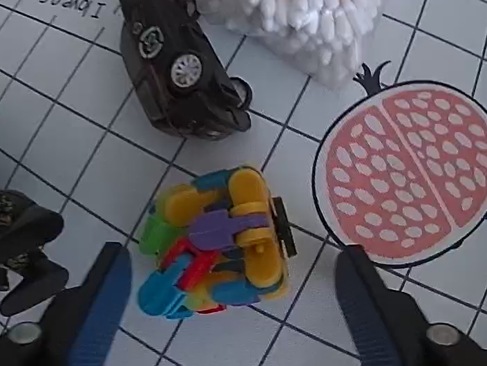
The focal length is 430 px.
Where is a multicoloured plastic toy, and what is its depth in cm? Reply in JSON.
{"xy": [220, 239], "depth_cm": 9.8}
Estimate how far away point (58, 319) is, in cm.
7.8
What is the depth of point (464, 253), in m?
0.121
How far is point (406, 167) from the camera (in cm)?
13.3
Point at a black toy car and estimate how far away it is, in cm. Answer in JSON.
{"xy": [185, 89], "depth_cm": 11.9}
